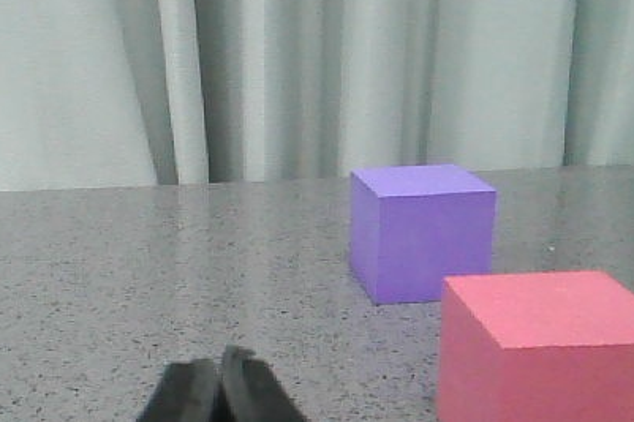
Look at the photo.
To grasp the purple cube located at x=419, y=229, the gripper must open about 3.1 inches.
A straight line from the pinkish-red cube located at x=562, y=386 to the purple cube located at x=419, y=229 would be 6.5 inches long.
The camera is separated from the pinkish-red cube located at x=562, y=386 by 9.3 inches.
